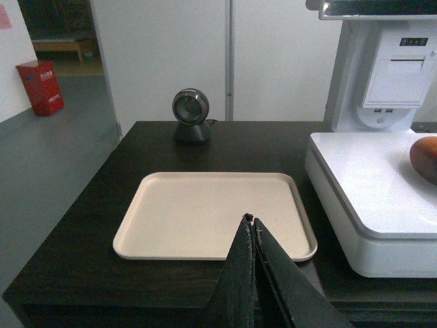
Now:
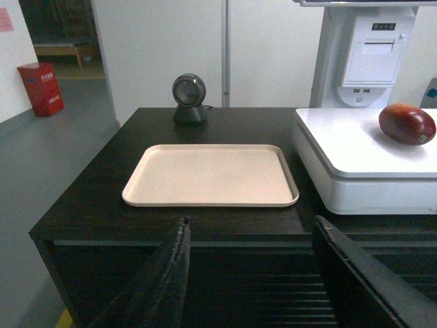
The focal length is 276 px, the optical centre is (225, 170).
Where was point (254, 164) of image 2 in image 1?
[263, 198]
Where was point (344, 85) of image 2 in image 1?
[365, 105]
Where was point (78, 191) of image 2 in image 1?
[65, 235]
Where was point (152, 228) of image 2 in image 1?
[147, 290]
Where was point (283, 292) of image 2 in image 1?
out of view
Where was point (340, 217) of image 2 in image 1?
[368, 279]
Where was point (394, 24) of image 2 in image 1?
[426, 39]
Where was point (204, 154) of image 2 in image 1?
[207, 184]
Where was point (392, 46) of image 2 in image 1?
[422, 63]
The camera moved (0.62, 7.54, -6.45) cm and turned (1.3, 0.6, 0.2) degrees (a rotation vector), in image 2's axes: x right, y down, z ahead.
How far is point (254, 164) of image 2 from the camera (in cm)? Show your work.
Same point in image 1: (263, 198)
Lens distortion: small
Without the rotation = (263, 198) rotated by (-1.3, -0.6, -0.2) degrees = (260, 204)
Shift in y = 204 - 164 = 40 px
Pixels from centre = 204 - 170 = 34 px
Depth = (focal length × move down - pixels from centre × move ahead) / shift = (276 × 7.54 - 34 × (-6.45)) / 40 = (2081.04 - (-219.3)) / 40 = 2300.34 / 40 = 57.5 cm
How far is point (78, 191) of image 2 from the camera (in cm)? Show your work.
Same point in image 1: (65, 235)
Lens distortion: small
Without the rotation = (65, 235) rotated by (-1.3, -0.6, -0.2) degrees = (60, 243)
Shift in y = 243 - 191 = 52 px
Pixels from centre = 243 - 170 = 73 px
Depth = (focal length × move down - pixels from centre × move ahead) / shift = (276 × 7.54 - 73 × (-6.45)) / 52 = (2081.04 - (-470.85)) / 52 = 2551.89 / 52 = 49.1 cm
